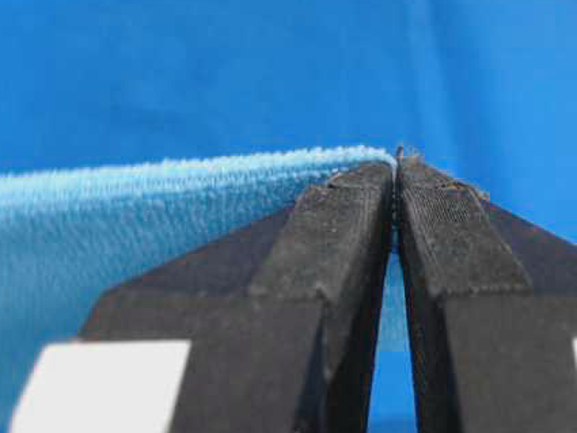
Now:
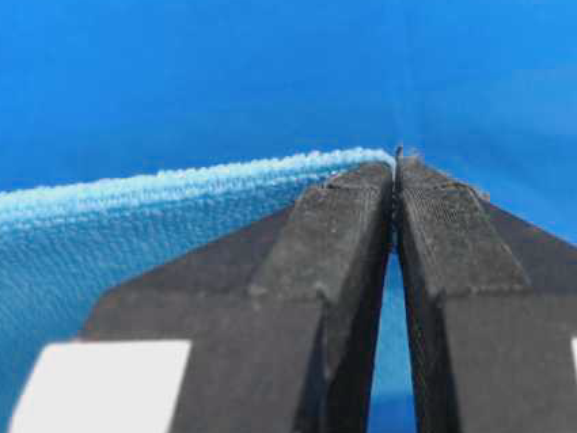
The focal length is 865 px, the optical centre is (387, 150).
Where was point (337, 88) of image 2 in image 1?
out of view
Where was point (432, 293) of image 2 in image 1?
on the gripper
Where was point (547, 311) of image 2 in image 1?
on the gripper
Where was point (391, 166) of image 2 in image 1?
on the gripper
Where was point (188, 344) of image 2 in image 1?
on the gripper
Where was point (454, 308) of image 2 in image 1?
on the gripper
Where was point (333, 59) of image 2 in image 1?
out of view
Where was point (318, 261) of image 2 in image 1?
on the gripper
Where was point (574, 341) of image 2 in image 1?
on the gripper
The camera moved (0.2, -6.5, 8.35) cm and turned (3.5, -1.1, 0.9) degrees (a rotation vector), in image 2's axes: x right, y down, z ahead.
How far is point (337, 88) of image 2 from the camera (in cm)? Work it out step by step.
Match in image 1: out of view, so can't triangulate
Estimated depth ≈ 28.9 cm
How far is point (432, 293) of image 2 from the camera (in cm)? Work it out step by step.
Match in image 1: it moves with the camera, so can't triangulate
Estimated depth ≈ 9.7 cm
